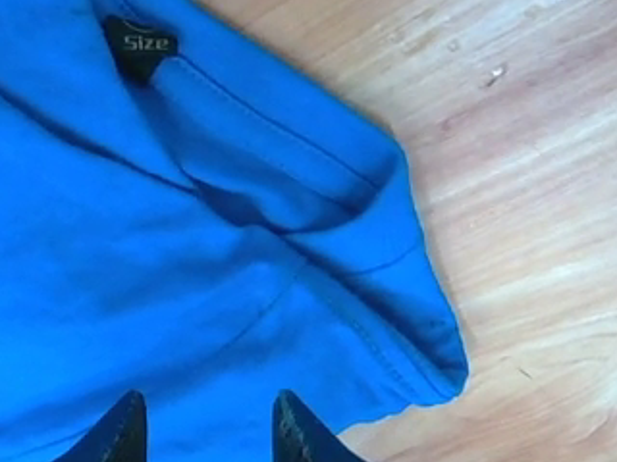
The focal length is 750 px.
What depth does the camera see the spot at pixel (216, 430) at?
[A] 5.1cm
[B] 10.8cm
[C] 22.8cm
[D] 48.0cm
C

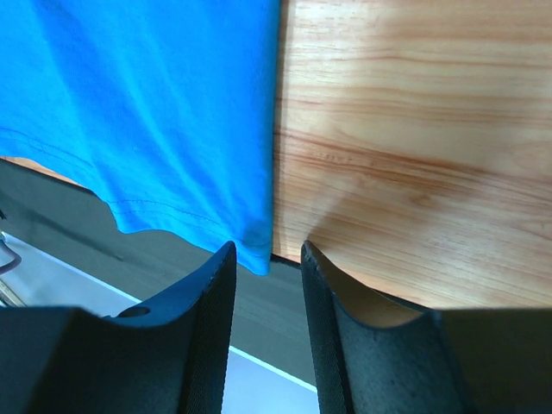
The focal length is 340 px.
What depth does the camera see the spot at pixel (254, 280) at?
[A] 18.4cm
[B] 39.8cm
A

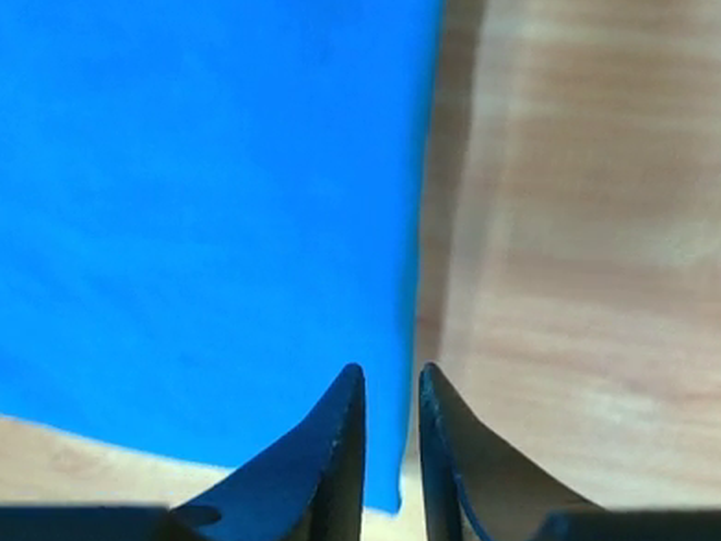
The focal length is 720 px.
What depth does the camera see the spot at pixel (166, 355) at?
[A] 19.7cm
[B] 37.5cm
A

